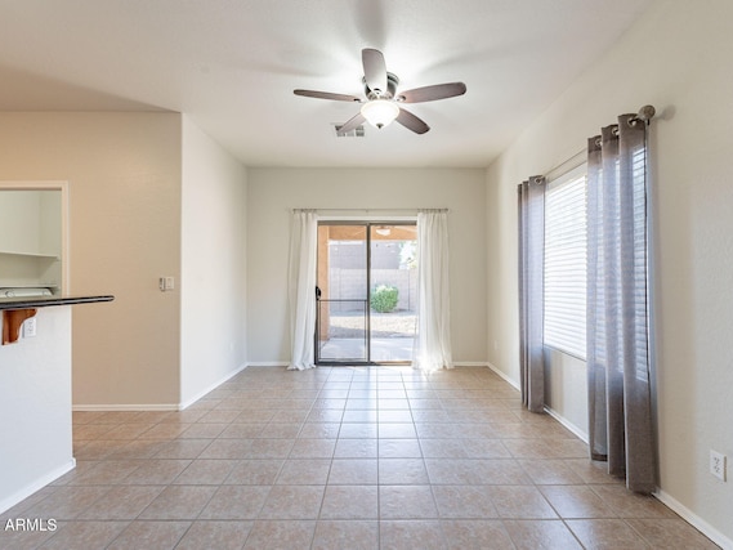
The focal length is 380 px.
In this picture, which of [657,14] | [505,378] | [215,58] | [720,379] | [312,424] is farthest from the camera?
[505,378]

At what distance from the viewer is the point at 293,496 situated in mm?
2137

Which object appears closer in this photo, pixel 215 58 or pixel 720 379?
pixel 720 379

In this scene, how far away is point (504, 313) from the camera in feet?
14.8

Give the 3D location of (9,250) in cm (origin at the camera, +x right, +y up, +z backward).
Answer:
(-420, 29, -459)

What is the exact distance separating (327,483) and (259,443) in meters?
0.80

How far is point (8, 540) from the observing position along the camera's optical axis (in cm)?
182

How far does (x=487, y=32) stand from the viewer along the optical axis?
2.33m

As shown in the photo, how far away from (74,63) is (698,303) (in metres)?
4.10

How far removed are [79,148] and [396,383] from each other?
12.9ft

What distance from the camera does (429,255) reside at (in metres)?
5.10

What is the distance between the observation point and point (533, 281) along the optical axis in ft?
11.3

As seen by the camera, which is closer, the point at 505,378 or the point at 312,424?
the point at 312,424

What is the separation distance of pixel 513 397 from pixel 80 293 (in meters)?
4.24

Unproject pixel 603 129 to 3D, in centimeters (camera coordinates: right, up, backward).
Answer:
(145, 89, -229)

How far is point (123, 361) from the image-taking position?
3.56m

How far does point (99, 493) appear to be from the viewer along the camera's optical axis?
2203 millimetres

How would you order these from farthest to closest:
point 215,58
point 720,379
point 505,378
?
point 505,378, point 215,58, point 720,379

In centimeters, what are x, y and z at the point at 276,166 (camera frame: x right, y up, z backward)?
(-123, 148, -524)

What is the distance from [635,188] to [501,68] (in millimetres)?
1289

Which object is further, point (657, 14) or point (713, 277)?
point (657, 14)

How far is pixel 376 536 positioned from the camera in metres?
1.79

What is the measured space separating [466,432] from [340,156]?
3.41 metres
